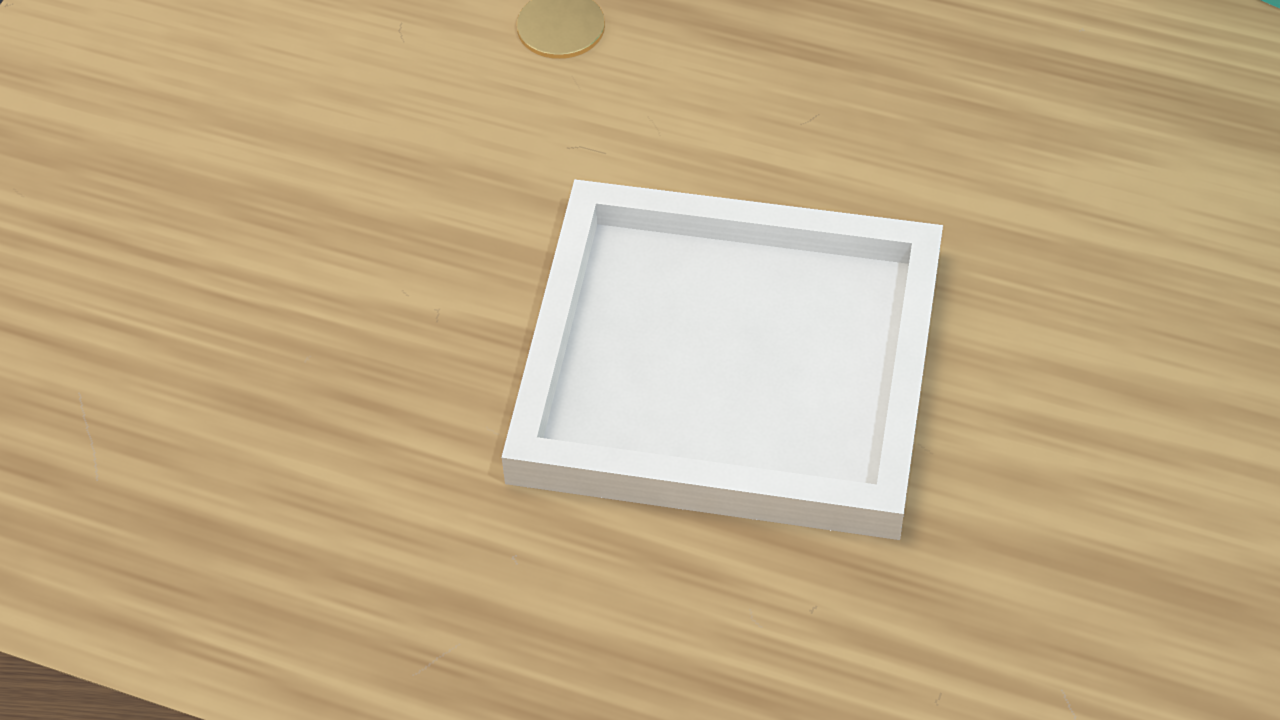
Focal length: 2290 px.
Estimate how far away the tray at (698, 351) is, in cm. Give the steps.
Actual size: about 9.1 cm
Opposite edges: (535, 329), (921, 382)
Size in the image = sqrt((921 - 535)^2 + (382 - 329)^2) = 390 px
Distance from the camera = focal length * actual size / size in the image = 2290 * 9.1 / 390 = 53.4 cm
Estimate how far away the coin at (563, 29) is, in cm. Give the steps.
Actual size: about 2.3 cm
Opposite edges: (517, 29), (604, 29)
Size in the image = 604 - 517 = 87 px
Distance from the camera = focal length * actual size / size in the image = 2290 * 2.3 / 87 = 60.5 cm
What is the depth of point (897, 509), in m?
0.510
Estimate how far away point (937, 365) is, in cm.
54.7
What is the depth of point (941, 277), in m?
0.562
